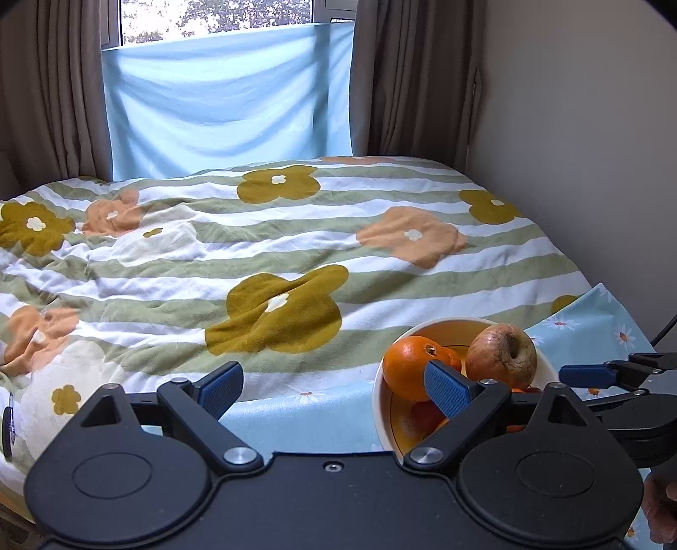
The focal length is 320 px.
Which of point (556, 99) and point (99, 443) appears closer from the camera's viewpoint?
point (99, 443)

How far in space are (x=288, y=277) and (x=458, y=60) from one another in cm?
121.4

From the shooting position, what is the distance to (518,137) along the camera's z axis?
96.3cm

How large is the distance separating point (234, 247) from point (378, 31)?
105.0 cm

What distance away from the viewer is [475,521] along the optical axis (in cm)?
4.1

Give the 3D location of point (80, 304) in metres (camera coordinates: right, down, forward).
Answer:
(-0.624, 0.026, 0.594)

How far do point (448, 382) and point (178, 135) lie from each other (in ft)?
4.78

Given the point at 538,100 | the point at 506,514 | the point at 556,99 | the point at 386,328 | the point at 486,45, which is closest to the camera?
the point at 506,514

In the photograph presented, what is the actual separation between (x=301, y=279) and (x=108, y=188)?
3.129 feet

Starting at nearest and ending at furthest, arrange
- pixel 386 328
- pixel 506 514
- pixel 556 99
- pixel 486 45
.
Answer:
pixel 506 514
pixel 386 328
pixel 556 99
pixel 486 45

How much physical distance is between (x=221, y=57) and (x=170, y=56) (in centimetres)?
22.3

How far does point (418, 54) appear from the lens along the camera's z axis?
39.78 inches

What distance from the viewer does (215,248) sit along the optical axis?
74.5 cm

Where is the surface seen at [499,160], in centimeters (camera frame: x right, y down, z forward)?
(69.6, -56.1, 110.9)

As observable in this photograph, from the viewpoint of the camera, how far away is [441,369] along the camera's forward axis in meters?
0.13

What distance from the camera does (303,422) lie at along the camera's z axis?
0.26m

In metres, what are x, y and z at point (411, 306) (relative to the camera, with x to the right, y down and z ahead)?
(0.156, 0.026, 0.620)

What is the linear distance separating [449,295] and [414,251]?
0.15 meters

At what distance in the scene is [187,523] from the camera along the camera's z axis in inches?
1.58

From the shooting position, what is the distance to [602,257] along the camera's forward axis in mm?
730

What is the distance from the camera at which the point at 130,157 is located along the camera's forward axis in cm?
113.0

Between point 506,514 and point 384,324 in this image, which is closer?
point 506,514
